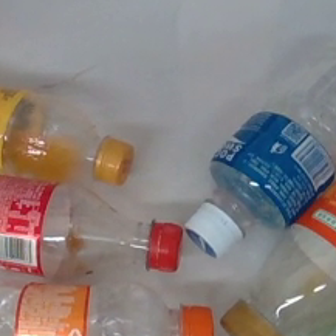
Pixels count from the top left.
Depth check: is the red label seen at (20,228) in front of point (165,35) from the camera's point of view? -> yes
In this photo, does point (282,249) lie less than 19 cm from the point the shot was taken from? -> no
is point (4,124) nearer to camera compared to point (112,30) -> yes
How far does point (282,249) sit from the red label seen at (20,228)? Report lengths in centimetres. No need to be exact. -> ~16 cm
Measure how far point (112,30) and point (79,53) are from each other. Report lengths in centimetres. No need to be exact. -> That's roughly 3 cm.
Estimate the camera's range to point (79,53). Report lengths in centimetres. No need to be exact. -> Maybe 49 cm.
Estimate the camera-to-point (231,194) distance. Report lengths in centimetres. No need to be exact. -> Around 39 cm.
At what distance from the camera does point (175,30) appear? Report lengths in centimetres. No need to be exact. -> About 50 cm from the camera.
